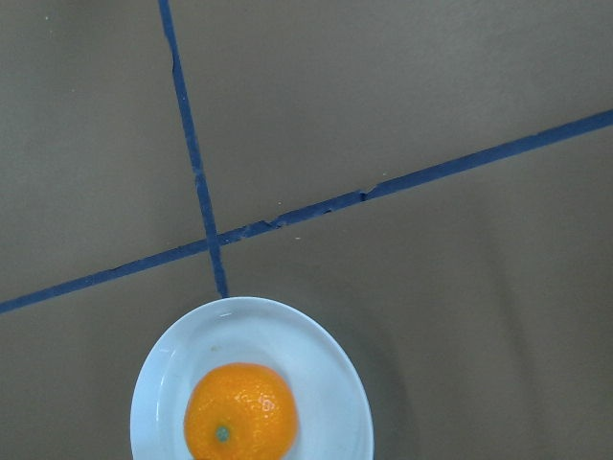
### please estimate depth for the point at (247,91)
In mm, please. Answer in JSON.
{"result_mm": 370}

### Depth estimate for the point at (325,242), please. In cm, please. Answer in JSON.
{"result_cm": 33}

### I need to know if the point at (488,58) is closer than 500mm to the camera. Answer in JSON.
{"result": true}

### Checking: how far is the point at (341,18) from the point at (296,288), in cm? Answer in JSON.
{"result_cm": 22}

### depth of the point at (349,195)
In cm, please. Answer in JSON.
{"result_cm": 33}

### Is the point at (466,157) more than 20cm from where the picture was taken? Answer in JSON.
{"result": true}

